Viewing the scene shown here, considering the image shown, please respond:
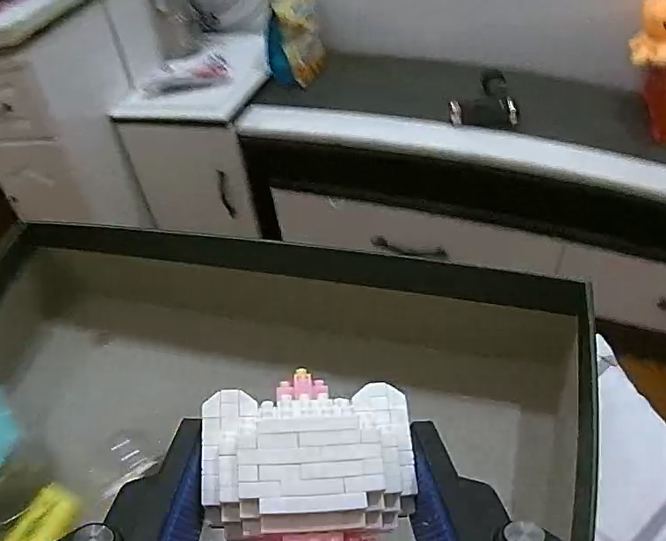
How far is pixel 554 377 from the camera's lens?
0.214 metres

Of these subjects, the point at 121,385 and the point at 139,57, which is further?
the point at 139,57

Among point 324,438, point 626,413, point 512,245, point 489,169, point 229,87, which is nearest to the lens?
point 324,438

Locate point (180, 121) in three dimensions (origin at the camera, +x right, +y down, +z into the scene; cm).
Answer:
(-30.4, -30.4, 103.8)

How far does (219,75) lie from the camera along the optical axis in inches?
42.54

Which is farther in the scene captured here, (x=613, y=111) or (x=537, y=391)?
(x=613, y=111)

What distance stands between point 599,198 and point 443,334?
0.772 m

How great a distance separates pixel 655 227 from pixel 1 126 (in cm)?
131.1

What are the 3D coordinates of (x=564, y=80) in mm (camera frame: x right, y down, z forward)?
(511, -421, 1065)

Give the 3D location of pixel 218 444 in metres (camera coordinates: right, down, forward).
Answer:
(-0.024, 0.036, 0.106)

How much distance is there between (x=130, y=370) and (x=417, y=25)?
109.9 cm

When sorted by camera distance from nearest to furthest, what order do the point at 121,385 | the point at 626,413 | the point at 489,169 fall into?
1. the point at 626,413
2. the point at 121,385
3. the point at 489,169

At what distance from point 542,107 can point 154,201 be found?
90.4 centimetres

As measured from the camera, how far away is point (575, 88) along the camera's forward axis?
1037mm

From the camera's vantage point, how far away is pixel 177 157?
1121mm

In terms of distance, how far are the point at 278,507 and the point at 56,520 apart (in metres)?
0.153

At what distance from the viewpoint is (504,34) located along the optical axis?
1070mm

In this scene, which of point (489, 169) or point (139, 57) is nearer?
point (489, 169)

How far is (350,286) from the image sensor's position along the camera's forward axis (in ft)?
0.754

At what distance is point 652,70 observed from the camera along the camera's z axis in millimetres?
905

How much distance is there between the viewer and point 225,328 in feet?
0.854

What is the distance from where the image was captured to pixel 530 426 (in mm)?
214

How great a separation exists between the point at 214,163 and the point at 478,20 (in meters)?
0.653
